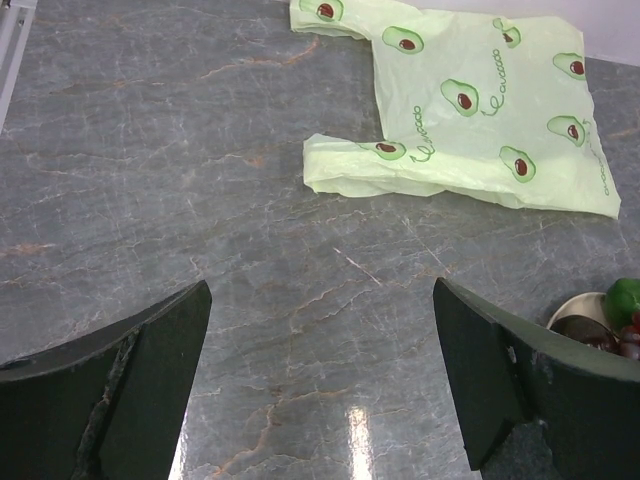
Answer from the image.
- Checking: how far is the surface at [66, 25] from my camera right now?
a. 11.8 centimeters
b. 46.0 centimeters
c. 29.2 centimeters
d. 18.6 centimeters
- b. 46.0 centimeters
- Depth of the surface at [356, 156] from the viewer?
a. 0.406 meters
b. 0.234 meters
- a. 0.406 meters
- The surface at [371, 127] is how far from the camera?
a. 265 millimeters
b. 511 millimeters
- b. 511 millimeters
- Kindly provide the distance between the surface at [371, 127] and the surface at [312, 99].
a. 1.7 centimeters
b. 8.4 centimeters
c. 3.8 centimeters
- b. 8.4 centimeters
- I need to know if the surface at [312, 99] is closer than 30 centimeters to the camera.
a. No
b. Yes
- a. No
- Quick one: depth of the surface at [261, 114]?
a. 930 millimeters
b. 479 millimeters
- b. 479 millimeters
